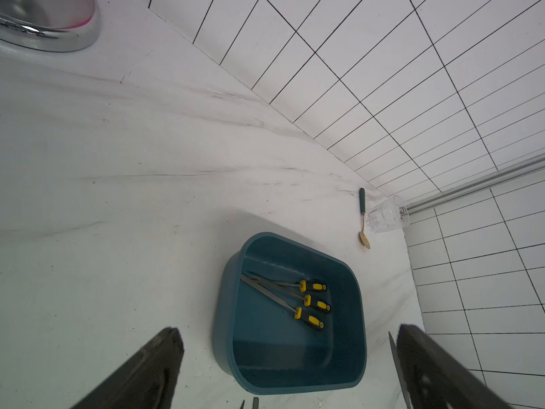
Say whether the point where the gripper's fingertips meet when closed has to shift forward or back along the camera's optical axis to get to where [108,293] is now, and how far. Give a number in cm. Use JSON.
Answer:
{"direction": "forward", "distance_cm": 13.8}

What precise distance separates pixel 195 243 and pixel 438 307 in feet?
2.533

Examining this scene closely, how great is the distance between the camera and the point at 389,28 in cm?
41.0

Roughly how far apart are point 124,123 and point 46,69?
0.278ft

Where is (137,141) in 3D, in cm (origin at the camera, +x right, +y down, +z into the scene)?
(-17.3, -7.6, 30.3)

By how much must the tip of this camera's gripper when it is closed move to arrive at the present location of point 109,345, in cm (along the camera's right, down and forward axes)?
(-15.6, 7.3, 12.6)

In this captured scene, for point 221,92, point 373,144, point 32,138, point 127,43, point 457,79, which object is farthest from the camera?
point 373,144

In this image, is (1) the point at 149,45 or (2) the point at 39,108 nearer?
(2) the point at 39,108

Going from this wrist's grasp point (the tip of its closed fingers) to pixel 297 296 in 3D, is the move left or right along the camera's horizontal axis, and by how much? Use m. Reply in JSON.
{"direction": "right", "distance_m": 0.038}

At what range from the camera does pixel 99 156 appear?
0.269 metres

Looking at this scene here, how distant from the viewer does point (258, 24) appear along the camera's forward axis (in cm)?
41.7

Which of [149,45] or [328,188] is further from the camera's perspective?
[328,188]

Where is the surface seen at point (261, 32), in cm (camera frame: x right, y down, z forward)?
(-2.0, -29.8, 42.7)

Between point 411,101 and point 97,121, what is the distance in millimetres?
602

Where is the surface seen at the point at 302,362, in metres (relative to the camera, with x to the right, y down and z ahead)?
(0.046, 0.225, 0.347)

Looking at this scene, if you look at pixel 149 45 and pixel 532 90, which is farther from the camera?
pixel 532 90

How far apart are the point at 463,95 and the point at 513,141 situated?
24.5 centimetres

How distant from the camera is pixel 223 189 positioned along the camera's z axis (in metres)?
0.366

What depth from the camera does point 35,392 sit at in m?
0.185

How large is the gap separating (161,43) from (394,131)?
1.815ft

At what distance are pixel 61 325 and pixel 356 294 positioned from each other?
38.5 centimetres

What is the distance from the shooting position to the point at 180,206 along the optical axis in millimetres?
310

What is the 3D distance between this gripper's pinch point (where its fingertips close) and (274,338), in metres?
0.269

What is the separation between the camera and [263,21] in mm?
413

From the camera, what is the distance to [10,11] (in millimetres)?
247

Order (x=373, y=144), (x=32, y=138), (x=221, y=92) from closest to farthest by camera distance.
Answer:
(x=32, y=138)
(x=221, y=92)
(x=373, y=144)

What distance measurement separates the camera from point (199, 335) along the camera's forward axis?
0.273m
